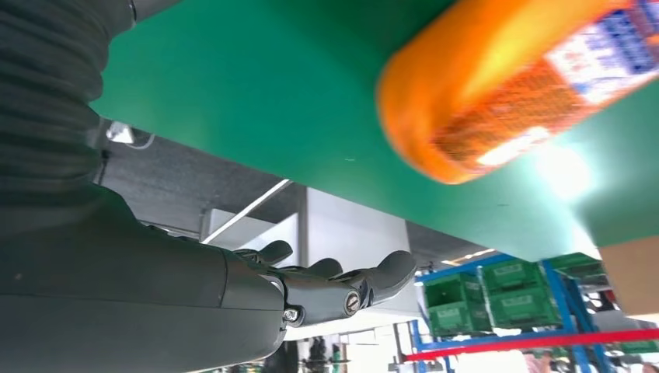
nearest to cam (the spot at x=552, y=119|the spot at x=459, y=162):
spot at x=552, y=119
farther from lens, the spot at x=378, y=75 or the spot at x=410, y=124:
spot at x=378, y=75
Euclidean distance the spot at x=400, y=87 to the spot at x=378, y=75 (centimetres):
4.4
